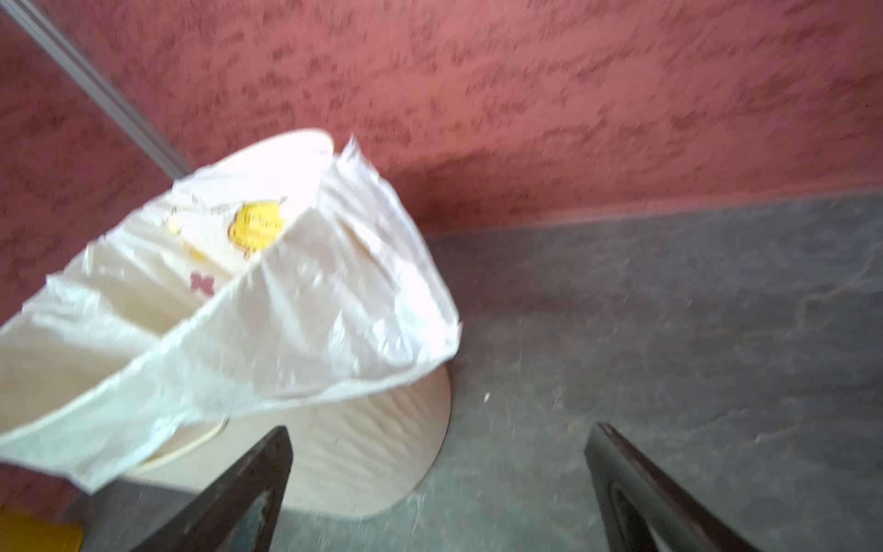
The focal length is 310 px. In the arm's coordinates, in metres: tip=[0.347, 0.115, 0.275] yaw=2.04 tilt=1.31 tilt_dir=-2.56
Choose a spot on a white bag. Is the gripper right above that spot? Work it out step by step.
White bag: pixel (108, 355)
Going straight down, the gripper lands: below the picture
Error right in the picture ~ -0.272 m
Error up in the picture ~ 0.092 m
Picture right, in the arm's axes = (cos(yaw), sin(yaw)) = (cos(2.04), sin(2.04)) = (-0.452, 0.892)
Picture up, in the arm's axes = (-sin(yaw), cos(yaw)) = (-0.892, -0.452)
Move = error right * picture right + error up * picture up = -0.272 * (-0.452, 0.892) + 0.092 * (-0.892, -0.452) = (0.041, -0.284) m
Target = tip + move = (0.347, 0.115) + (0.041, -0.284) = (0.388, -0.169) m
Length of the move = sqrt(0.041**2 + (-0.284)**2) = 0.287 m
Lined up (within 0.02 m)? 0.287 >= 0.02, so no
